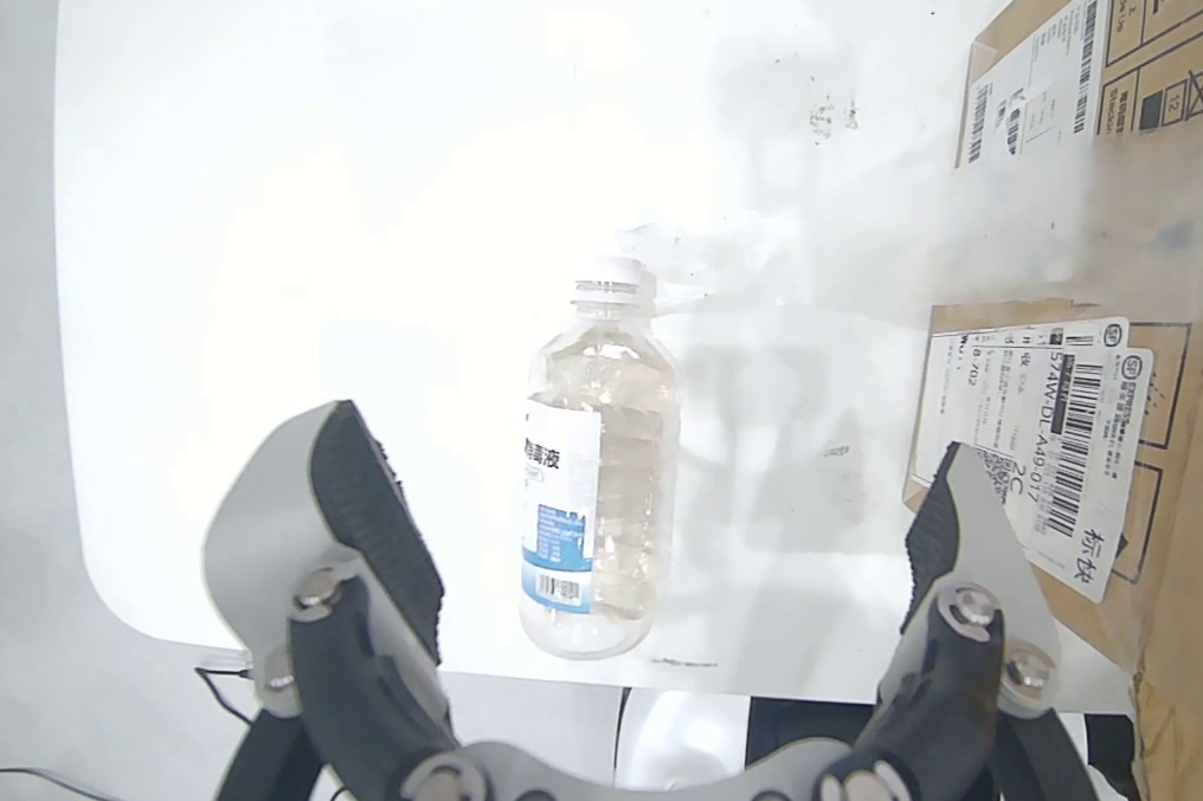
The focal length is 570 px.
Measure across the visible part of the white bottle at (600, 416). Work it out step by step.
True size ≈ 18.9 cm
Opposite edges: (595, 656), (605, 256)
Apparent size = sqrt((605 - 595)^2 + (656 - 256)^2) = 400 px
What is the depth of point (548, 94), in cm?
27.4
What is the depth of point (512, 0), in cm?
26.7
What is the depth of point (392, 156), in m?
0.280
